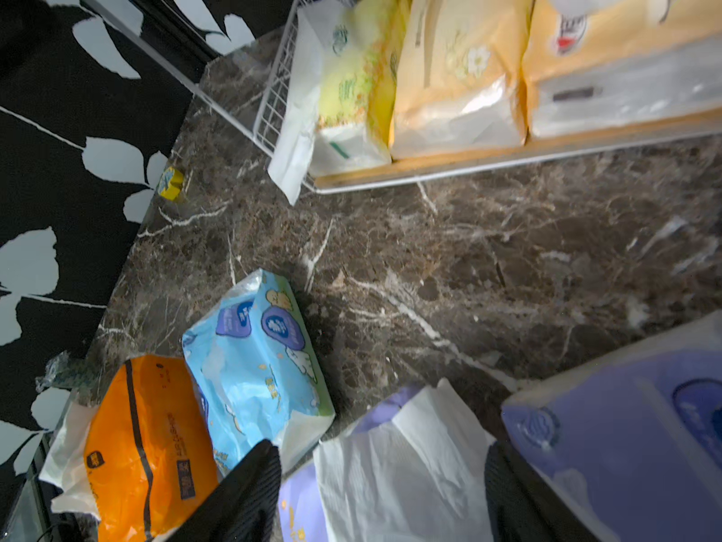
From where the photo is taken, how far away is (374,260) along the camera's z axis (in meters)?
0.25

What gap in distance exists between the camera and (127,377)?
273mm

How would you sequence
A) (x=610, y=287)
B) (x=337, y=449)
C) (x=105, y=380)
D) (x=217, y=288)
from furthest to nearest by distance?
(x=105, y=380), (x=217, y=288), (x=610, y=287), (x=337, y=449)

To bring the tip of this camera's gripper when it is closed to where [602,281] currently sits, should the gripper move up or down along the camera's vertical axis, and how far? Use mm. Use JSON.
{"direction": "up", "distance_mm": 48}

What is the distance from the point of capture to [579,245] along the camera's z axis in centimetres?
16.6

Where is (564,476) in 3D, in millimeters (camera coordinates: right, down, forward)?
(69, 64, 96)

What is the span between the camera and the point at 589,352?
0.15 m

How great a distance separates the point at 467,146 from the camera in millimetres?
192

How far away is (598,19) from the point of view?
4.97 inches

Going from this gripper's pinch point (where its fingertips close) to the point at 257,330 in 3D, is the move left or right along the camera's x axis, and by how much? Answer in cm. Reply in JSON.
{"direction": "left", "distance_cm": 8.2}

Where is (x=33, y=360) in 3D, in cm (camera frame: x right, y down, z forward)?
(-54.8, 14.0, 53.7)

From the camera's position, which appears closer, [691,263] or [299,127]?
[691,263]

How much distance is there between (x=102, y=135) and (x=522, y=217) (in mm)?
693

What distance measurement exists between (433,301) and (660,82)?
0.15 meters

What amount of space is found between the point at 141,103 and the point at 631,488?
788 millimetres

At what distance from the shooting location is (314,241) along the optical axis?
11.68 inches

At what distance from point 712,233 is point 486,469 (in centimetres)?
15.6

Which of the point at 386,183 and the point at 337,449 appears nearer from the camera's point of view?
the point at 337,449

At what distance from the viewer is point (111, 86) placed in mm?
562

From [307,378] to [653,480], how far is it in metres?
0.18

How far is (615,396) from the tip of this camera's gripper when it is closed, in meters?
0.08

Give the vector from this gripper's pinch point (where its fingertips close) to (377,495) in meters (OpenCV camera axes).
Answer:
(0.000, 0.029, 0.023)

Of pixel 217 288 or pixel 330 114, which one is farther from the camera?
pixel 217 288

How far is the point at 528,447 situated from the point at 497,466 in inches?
1.50

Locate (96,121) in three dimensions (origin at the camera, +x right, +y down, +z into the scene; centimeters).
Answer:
(-45.2, -23.9, 55.3)

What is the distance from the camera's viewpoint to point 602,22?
0.411 ft

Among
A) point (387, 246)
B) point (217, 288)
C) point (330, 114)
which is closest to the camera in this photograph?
point (330, 114)
